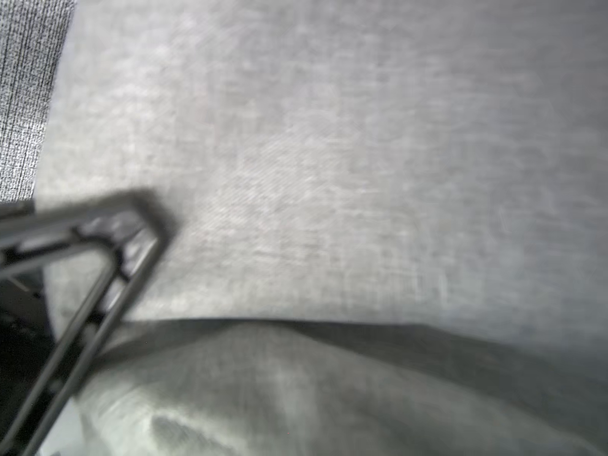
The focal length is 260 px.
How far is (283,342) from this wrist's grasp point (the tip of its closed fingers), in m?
0.027

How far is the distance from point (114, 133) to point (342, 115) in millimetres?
57

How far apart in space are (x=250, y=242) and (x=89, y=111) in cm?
5.3

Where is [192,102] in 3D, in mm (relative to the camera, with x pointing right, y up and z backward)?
(-27, 28, -58)

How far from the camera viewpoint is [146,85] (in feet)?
0.188

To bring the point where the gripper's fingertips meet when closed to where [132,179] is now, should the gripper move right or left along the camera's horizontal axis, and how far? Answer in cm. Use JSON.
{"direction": "left", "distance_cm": 3.2}

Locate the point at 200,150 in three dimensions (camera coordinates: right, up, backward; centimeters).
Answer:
(-2.5, 1.7, -5.9)

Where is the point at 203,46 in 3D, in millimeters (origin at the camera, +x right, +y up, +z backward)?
(-24, 40, -58)

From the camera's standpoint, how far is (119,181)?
0.059m

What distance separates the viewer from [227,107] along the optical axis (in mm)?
58

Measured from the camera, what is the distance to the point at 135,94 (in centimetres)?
5.8

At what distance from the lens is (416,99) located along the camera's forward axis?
64 millimetres

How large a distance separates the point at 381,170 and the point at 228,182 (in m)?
0.036

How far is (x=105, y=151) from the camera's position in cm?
6.0

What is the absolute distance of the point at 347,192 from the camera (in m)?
0.062

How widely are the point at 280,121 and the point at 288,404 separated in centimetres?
6.8

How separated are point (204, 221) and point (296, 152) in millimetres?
28

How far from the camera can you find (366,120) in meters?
0.062

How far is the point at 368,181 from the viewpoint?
0.205 feet

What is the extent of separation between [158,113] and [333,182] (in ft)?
0.148

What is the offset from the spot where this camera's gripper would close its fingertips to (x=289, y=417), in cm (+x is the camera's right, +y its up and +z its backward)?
(0.7, 0.5, 2.9)
